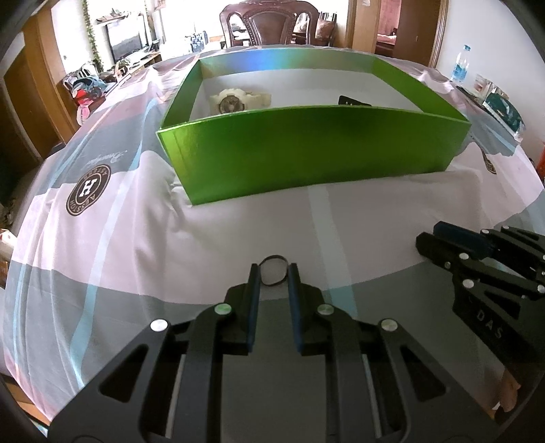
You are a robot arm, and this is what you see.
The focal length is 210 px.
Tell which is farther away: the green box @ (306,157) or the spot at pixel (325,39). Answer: spot at pixel (325,39)
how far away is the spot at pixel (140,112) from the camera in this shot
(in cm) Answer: 28.9
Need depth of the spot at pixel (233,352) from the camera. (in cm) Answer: 6.5
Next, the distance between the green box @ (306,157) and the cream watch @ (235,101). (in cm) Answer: 12.4
